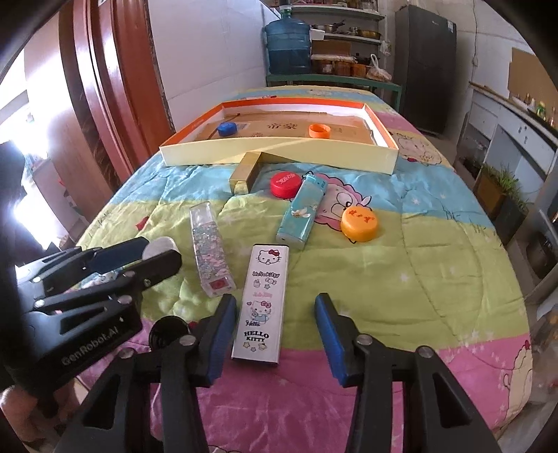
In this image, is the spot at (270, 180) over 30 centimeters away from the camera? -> no
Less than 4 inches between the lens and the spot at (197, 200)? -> no
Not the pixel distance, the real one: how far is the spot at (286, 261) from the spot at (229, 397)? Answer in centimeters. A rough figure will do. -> ~9 centimeters
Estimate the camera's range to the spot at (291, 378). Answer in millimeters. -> ~99 millimeters
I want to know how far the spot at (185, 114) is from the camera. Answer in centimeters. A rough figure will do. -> ~40 centimeters
